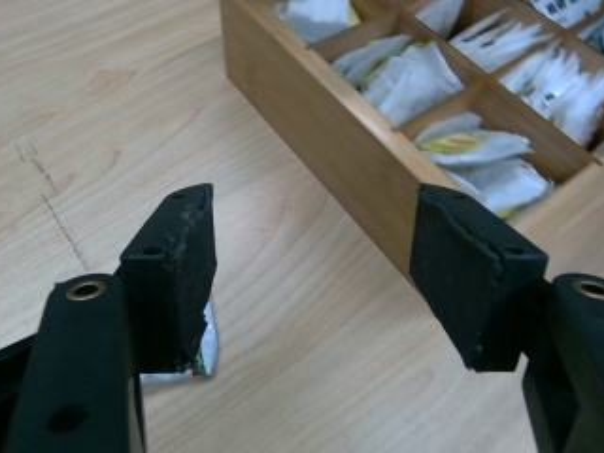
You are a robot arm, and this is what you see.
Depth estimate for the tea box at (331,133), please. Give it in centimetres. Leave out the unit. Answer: 22.9
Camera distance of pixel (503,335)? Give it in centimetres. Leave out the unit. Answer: 7.1
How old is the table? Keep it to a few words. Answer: can't tell from the photo
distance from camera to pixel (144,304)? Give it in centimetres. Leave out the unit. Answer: 7.2
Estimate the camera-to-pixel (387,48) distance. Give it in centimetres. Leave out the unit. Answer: 23.8
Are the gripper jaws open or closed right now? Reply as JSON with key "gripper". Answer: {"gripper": "open"}
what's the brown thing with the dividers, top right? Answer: a wooden compartment box
